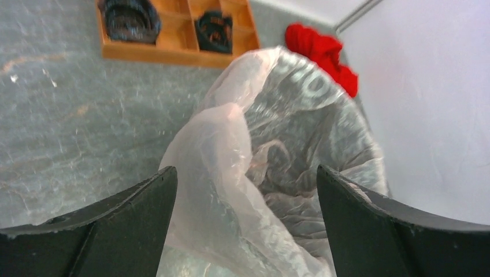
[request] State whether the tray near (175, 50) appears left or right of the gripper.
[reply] left
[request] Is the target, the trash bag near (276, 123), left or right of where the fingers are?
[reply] right
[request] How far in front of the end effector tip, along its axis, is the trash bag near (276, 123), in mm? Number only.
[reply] 180
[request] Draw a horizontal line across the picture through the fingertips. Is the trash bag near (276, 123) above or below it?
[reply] above
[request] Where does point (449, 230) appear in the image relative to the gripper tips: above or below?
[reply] below
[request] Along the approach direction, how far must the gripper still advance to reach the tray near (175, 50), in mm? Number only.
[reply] 360
